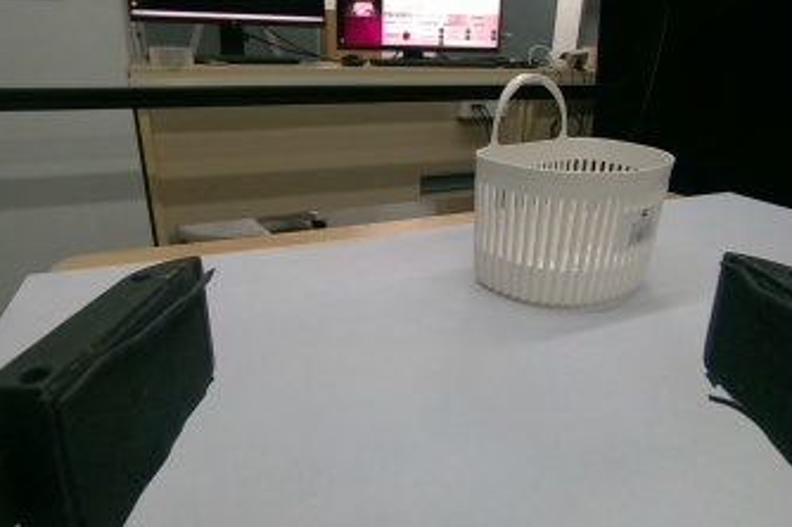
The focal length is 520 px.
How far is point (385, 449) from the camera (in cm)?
23.6
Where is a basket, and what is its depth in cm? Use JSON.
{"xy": [570, 214], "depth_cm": 34.4}
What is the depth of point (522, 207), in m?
0.353
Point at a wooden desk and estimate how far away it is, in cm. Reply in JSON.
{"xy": [352, 136], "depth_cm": 153.9}
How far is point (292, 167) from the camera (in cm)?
150.0
